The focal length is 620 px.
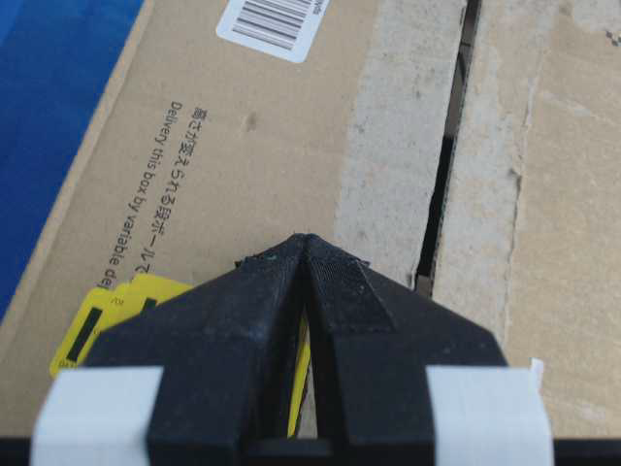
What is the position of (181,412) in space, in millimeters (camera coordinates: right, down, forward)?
(-13, 19, 65)

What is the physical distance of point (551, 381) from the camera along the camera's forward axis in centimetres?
17.8

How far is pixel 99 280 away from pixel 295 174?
65mm

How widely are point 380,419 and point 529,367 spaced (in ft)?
0.420

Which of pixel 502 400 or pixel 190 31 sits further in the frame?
pixel 190 31

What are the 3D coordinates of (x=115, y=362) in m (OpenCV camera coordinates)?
(-0.022, 0.016, 0.073)

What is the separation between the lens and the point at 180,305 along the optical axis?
0.092 meters

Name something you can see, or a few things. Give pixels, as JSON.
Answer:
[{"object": "yellow sticker", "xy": [108, 325]}]

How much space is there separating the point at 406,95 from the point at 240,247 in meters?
0.078

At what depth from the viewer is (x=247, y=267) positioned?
4.74 inches

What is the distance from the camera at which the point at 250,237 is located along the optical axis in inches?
7.04

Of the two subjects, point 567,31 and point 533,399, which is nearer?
point 533,399

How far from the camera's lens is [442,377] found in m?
0.071

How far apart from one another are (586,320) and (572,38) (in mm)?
110

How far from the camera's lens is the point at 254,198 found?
184mm

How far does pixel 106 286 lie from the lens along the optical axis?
167 mm

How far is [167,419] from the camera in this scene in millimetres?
65
